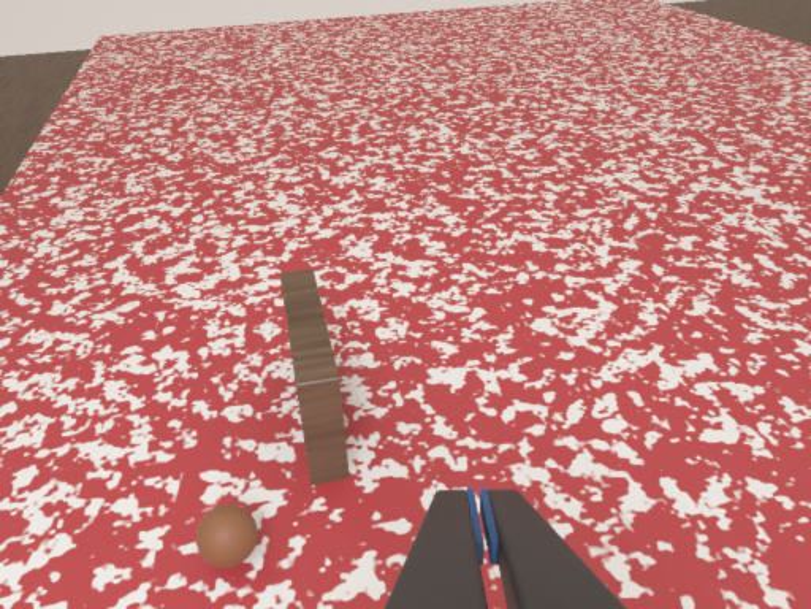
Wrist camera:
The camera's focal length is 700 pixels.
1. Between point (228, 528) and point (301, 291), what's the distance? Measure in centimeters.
13.4 centimeters
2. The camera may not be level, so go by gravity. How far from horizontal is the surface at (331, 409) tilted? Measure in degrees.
90°
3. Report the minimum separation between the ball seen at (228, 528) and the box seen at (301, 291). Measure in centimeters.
3.7 centimeters
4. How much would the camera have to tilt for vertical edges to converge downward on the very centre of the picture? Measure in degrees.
58°
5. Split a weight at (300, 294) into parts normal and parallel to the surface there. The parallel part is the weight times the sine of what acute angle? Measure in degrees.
0°
